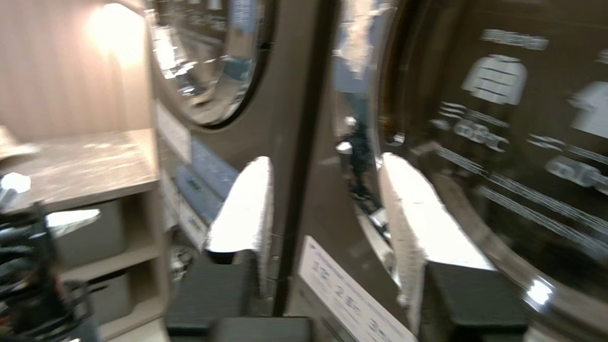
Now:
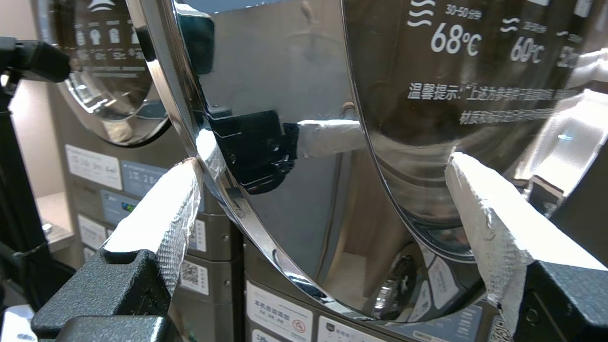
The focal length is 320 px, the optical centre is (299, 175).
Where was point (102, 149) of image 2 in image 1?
[180, 117]
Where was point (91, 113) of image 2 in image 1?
[173, 79]
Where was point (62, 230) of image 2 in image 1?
[148, 172]
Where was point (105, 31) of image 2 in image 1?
out of view
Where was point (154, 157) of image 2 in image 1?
[221, 146]
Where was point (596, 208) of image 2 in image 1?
out of view
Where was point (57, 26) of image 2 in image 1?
out of view
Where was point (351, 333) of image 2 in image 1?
out of view
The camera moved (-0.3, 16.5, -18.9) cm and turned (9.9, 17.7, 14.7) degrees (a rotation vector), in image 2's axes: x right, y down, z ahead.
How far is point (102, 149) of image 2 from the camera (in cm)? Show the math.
Same point in image 1: (180, 117)
Lens distortion: small
With the camera's turn undone = (180, 117) rotated by (-9.9, -17.7, -14.7) degrees = (45, 219)
Parallax in y = 219 - 149 = 70 px
Pixels from centre = 219 - 175 = 44 px
Depth = (focal length * move down - pixels from centre * move ahead) / parallax = (320 * 16.5 - 44 * (-18.9)) / 70 = (5280 - (-831.6)) / 70 = 6111.6 / 70 = 87.3 cm
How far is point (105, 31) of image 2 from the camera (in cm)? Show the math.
Same point in image 1: out of view, so can't triangulate
Depth by eye ≈ 77.7 cm
